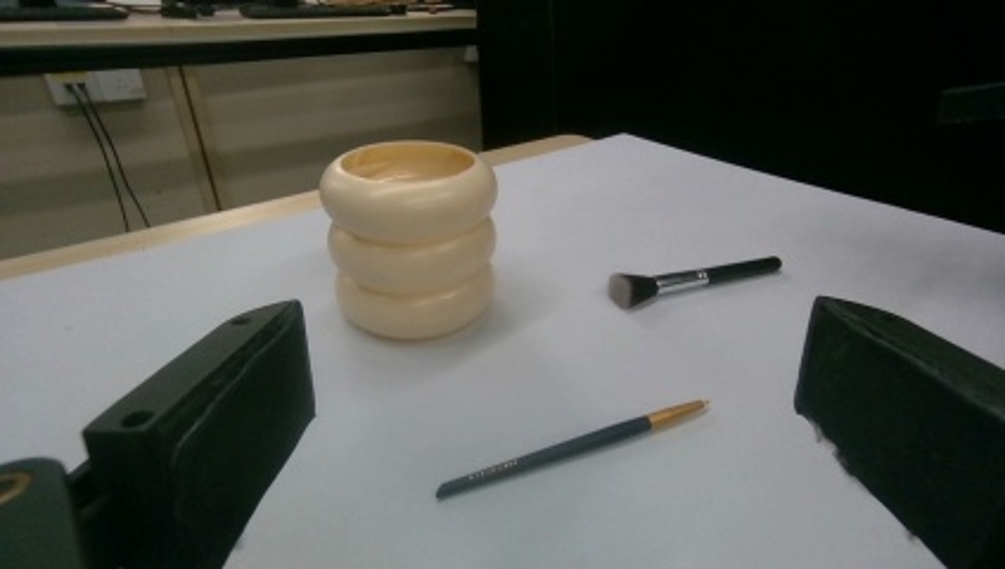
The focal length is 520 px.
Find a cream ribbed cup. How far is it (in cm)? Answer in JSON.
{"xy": [408, 238], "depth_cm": 27.5}
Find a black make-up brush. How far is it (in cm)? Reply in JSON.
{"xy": [690, 278], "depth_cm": 36.8}
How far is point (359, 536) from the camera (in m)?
0.205
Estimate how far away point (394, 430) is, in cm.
25.4
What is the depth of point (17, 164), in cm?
112.1
